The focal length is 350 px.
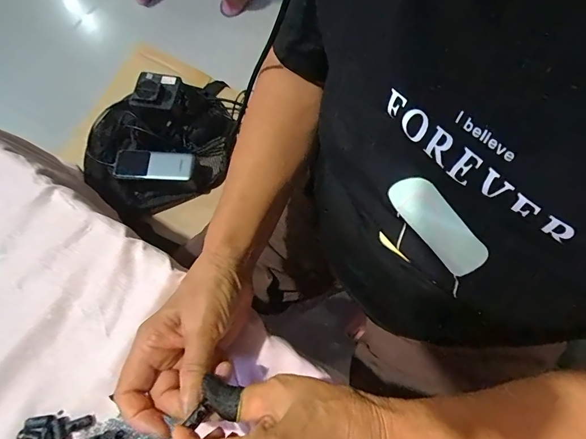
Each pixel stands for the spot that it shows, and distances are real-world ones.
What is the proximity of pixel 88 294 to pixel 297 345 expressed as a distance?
58.0 centimetres

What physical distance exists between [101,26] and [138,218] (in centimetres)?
109.8

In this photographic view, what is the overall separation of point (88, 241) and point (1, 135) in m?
0.197

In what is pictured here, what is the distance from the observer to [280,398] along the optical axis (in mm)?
231

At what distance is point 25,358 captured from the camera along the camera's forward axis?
0.323m

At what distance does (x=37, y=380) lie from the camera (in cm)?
31.9

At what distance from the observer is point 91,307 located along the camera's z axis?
0.335 m

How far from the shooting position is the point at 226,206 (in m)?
0.316

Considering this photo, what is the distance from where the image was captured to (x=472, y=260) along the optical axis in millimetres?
223

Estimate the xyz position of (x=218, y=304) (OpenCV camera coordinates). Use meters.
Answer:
(-0.056, 0.065, 0.270)

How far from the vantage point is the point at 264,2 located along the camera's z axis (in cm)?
114.4

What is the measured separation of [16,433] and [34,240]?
0.167 meters

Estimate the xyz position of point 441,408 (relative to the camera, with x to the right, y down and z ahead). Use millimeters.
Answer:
(100, 127, 230)

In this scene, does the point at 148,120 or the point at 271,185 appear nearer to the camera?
the point at 271,185

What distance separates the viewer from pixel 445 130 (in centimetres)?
19.9

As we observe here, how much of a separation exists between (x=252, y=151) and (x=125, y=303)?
7.27 inches

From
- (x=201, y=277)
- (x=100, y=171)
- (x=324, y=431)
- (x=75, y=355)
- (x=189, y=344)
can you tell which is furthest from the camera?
(x=100, y=171)

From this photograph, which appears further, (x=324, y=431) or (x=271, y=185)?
(x=271, y=185)

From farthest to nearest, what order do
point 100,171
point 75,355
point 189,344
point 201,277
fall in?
point 100,171
point 75,355
point 201,277
point 189,344

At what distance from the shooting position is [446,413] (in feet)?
0.746

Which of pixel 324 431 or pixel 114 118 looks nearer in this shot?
pixel 324 431

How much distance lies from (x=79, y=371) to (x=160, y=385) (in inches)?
4.30

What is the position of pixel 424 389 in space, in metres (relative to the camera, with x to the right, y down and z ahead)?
(0.162, 0.209, 0.422)
